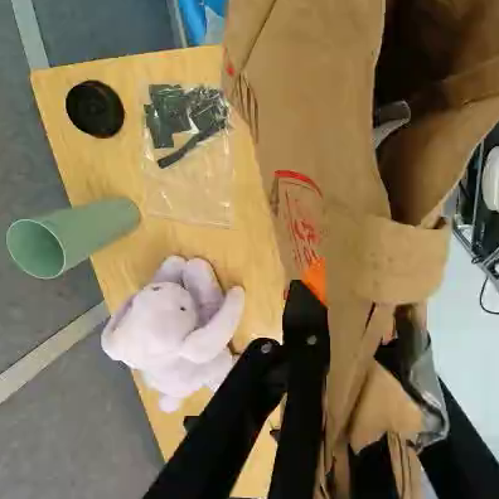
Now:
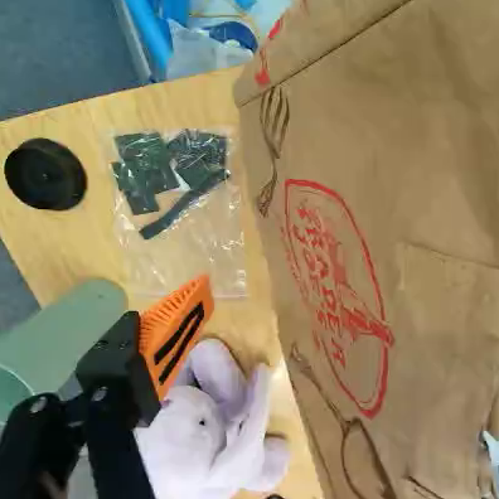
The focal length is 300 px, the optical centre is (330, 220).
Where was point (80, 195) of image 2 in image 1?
[117, 127]
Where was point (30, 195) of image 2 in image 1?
[81, 122]
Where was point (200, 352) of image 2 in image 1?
[190, 266]
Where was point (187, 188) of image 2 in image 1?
[196, 131]
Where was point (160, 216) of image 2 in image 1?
[174, 151]
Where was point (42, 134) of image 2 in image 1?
[96, 77]
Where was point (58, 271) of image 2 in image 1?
[92, 187]
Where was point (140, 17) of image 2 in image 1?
[185, 2]
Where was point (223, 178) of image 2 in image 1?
[223, 126]
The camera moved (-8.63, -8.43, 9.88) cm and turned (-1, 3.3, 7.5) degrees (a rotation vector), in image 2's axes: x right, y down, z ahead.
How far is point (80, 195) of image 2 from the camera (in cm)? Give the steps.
Same point in image 1: (117, 127)
Lens distortion: small
Without the rotation = (117, 127) rotated by (1, -3.3, -7.5) degrees = (77, 148)
Disparity in y = 148 − 195 = -47 px
Pixels from centre = 148 − 220 = -72 px
Depth = (focal length × move down − pixels from centre × move ahead) ÷ disparity = (300 × (-8.43) − (-72) × 9.88) ÷ (-47) = (-2529 − (-711.36)) ÷ (-47) = -1817.64 ÷ (-47) = 38.7 cm
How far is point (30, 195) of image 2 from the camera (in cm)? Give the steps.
Same point in image 1: (81, 122)
Lens distortion: too large to triangulate
Depth ≈ 36.3 cm
